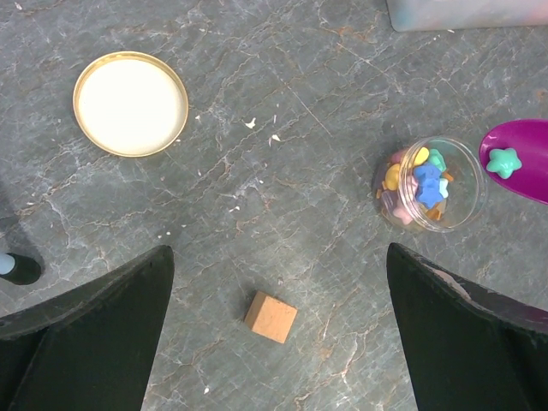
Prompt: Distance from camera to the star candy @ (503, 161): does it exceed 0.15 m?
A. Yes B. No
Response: A. Yes

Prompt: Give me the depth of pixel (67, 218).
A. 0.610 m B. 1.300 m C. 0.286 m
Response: C. 0.286 m

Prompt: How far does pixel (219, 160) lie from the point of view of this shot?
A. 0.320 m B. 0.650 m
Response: A. 0.320 m

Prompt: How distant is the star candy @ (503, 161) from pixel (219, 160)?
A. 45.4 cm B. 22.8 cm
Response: B. 22.8 cm

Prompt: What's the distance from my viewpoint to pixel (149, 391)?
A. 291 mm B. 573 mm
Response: A. 291 mm

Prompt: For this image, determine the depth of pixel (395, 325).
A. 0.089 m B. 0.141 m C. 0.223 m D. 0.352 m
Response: D. 0.352 m

